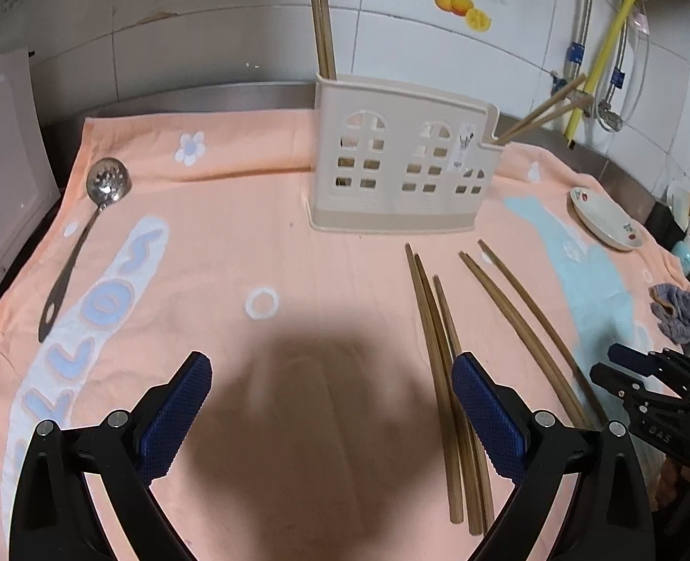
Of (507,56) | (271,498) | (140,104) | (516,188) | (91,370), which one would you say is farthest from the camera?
(516,188)

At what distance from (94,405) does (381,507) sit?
0.630 feet

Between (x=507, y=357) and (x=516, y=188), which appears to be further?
(x=516, y=188)

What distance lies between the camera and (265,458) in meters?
0.143

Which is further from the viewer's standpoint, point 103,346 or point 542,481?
point 103,346

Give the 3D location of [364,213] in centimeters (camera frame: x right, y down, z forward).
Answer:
(1.9, -6.4, 28.1)

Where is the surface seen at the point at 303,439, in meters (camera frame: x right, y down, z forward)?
(-0.023, 0.092, 0.155)

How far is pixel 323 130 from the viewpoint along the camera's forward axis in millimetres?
220

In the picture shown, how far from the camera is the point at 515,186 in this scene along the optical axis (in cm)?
45.0

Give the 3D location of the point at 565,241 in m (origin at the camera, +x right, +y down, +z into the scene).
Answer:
(0.330, -0.054, 0.357)

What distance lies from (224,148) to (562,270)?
45.0 cm

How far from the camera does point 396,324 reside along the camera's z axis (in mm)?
222

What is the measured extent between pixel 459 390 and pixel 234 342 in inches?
5.87

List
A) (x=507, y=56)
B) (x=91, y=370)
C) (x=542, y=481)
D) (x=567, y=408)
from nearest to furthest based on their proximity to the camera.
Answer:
(x=542, y=481) → (x=91, y=370) → (x=567, y=408) → (x=507, y=56)

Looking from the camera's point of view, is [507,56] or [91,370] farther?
[507,56]

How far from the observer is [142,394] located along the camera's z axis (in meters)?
0.152

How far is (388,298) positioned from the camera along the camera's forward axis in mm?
239

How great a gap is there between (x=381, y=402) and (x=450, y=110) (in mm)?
229

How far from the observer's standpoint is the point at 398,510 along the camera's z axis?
0.130 meters

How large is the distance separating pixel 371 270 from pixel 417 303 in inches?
1.95

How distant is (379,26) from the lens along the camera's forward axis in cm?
28.4

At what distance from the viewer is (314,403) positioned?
172 millimetres

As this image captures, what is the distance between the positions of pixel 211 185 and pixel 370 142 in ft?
0.683
